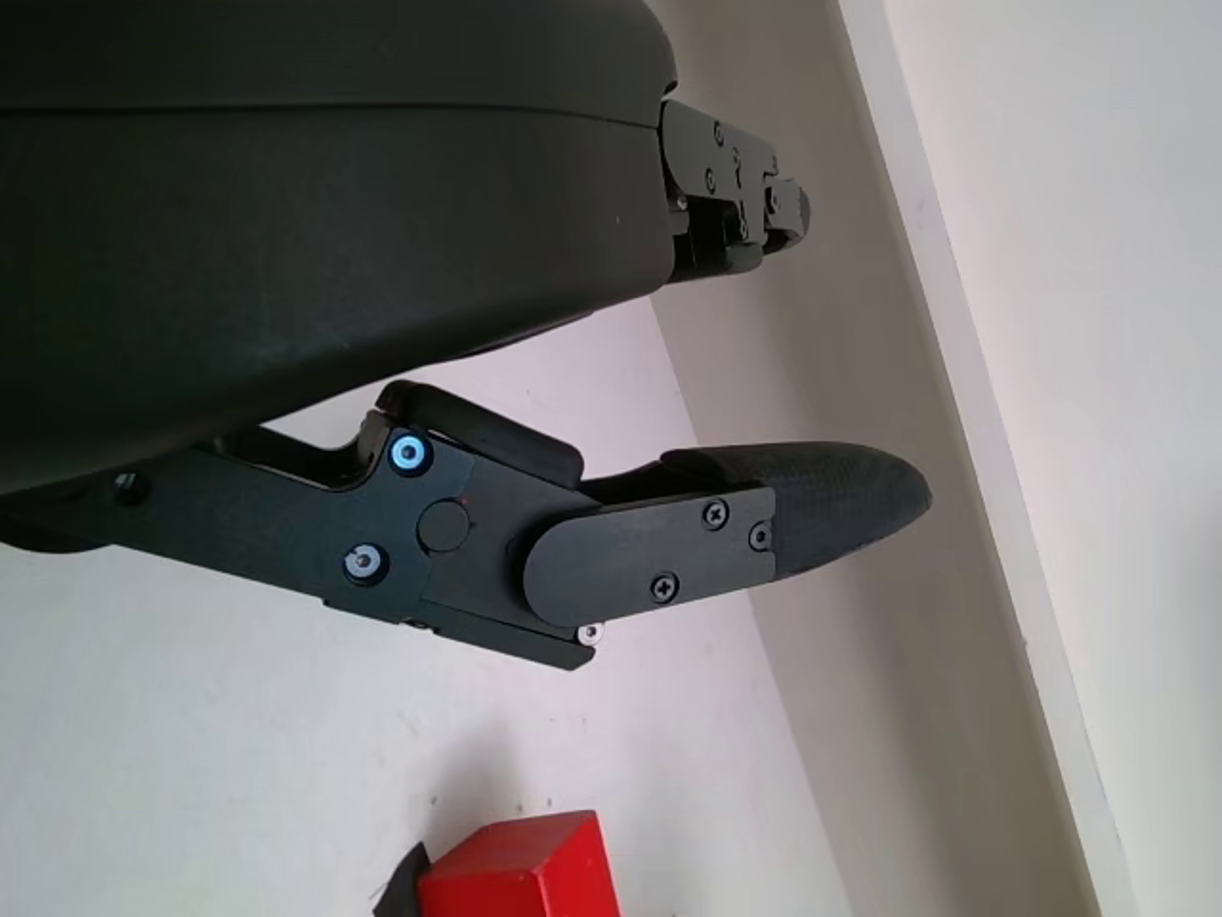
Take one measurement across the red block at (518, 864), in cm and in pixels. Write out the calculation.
True size ≈ 5.4 cm
Endpoints: (436, 864), (608, 864)
Size in pixels = 608 - 436 = 172 px
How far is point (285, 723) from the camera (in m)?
0.199
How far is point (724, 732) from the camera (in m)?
0.492
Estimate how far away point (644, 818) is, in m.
0.363
